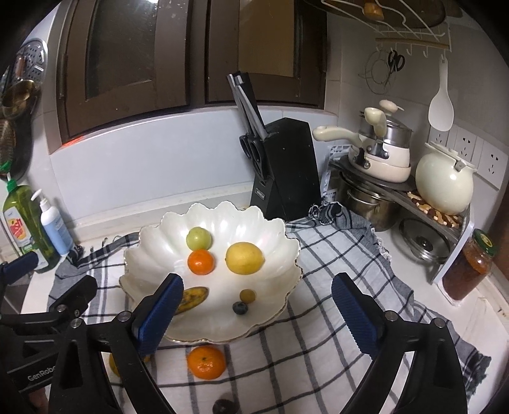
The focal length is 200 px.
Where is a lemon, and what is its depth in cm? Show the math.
Location: (244, 258)
Endpoints: (226, 264), (261, 252)
Size in pixels = √((261 − 226)² + (264 − 252)²) = 37 px
True size ≈ 6.0 cm
Depth = focal length × true size / size in pixels = 200 × 6.0 / 37 = 32.4 cm
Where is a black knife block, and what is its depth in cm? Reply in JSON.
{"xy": [290, 189], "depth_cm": 41.1}
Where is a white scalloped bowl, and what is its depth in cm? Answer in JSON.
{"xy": [161, 252], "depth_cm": 33.8}
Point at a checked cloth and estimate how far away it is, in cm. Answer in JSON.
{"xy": [303, 362], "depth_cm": 20.7}
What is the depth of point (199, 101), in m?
0.400
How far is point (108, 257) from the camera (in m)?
0.342
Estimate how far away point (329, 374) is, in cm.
18.7
